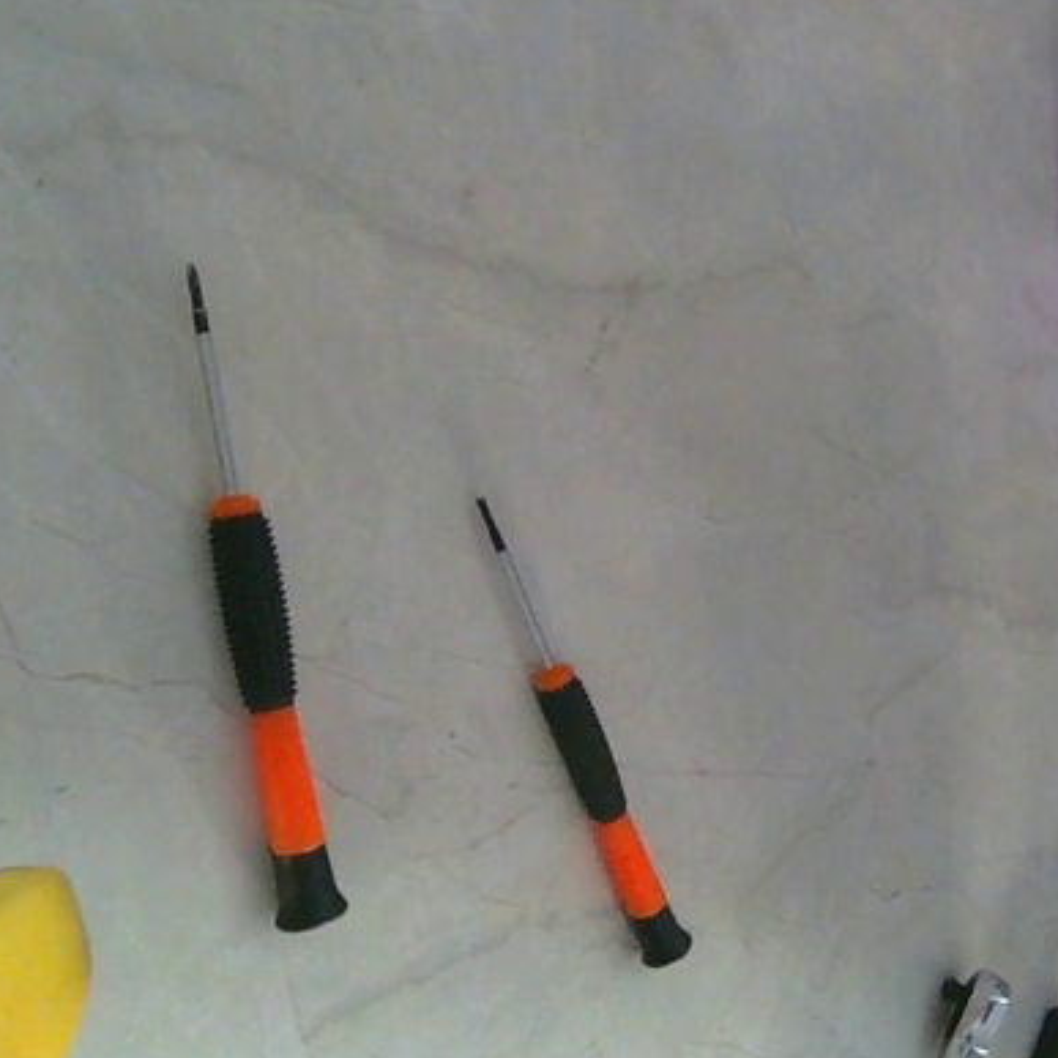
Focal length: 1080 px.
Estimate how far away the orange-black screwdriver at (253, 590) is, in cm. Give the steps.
True size ≈ 14.5 cm
Endpoints: (195, 268), (314, 927)
Size in the image = √((314 − 195)² + (927 − 268)²) = 670 px
Distance from the camera = focal length × true size ÷ size in the image = 1080 × 14.5 ÷ 670 = 23.4 cm
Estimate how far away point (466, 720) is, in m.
0.277
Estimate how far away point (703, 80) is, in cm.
35.2
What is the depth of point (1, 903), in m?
0.082
